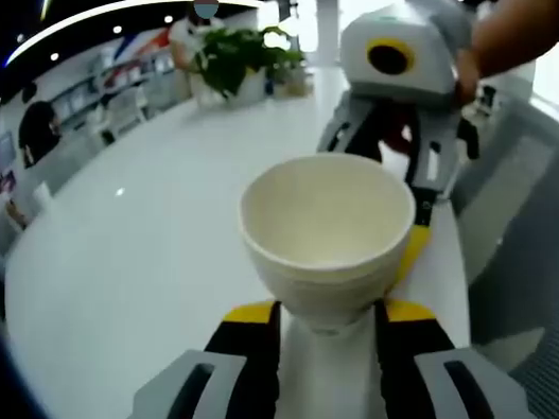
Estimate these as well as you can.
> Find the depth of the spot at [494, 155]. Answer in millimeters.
175
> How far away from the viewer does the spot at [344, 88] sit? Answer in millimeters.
822
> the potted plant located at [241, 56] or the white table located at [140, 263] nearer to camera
white table
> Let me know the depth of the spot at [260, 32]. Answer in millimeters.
597
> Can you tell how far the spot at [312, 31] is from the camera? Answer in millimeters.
4122
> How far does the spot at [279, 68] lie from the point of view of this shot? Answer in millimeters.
684
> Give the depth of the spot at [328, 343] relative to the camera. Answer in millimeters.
143
